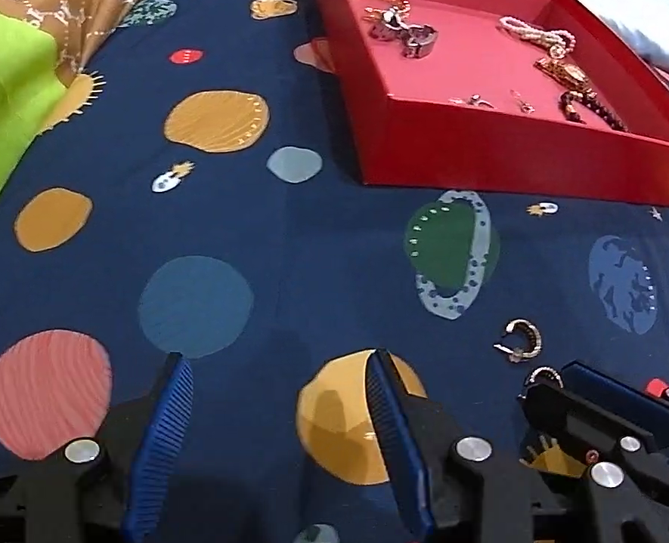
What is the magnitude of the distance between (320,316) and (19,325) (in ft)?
0.36

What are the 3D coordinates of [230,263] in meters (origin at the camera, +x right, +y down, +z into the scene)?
(-0.039, -0.003, 0.172)

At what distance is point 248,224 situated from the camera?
0.18 metres

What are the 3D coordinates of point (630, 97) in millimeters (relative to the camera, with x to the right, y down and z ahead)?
(234, -127, 288)

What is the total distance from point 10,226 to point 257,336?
0.12 meters

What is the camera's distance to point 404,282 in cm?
18.1

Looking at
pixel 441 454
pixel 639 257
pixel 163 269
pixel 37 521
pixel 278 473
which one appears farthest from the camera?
pixel 639 257

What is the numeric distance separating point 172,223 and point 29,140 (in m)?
0.10

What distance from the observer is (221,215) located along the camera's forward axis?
18.4 cm

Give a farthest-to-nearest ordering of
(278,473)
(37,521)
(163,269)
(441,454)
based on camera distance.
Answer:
1. (163,269)
2. (278,473)
3. (441,454)
4. (37,521)

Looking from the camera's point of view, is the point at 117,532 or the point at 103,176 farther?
the point at 103,176

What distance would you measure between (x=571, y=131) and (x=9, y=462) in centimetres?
25.7

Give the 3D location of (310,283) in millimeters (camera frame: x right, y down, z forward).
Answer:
(-9, 4, 173)

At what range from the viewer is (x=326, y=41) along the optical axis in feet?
0.91

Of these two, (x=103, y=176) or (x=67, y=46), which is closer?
(x=103, y=176)

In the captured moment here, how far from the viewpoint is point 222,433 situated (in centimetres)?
13.6

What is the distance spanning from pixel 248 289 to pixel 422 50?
0.21m

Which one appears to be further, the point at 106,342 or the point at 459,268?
the point at 459,268

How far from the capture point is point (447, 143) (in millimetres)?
187

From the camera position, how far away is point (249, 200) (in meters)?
0.19

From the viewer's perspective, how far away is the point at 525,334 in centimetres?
17.8

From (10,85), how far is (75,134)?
4.3 cm

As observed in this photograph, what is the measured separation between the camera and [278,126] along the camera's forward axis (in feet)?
0.72
